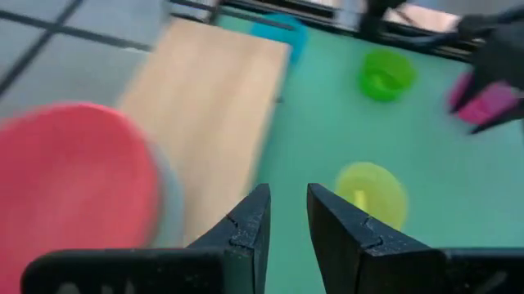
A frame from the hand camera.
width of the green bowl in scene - 0.110 m
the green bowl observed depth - 0.598 m
